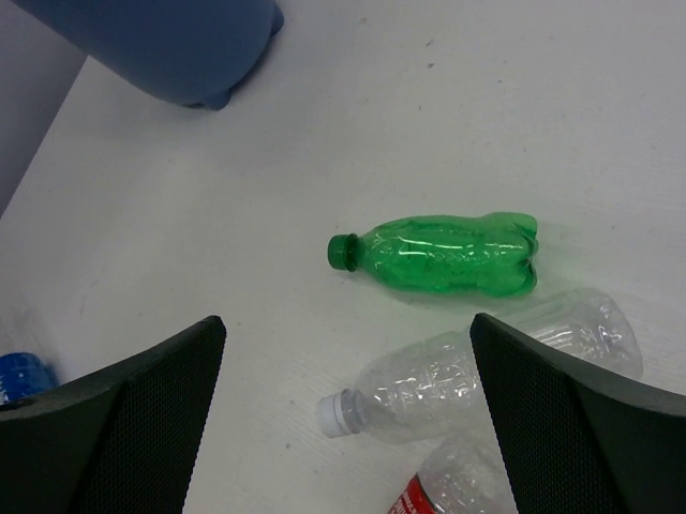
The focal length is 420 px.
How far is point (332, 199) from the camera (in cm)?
40.5
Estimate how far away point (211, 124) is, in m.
0.50
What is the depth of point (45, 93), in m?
0.66
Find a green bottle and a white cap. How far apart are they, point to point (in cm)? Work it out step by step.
Green bottle: at (430, 254), depth ≈ 29.9 cm
White cap: at (329, 407), depth ≈ 30.1 cm
Difference across the image ≈ 13.1 cm
Depth difference = 30.1 - 29.9 = 0.2 cm
Straight-line distance = sqrt(difference across the image^2 + depth difference^2) = sqrt(13.1^2 + 0.2^2) = 13.1 cm
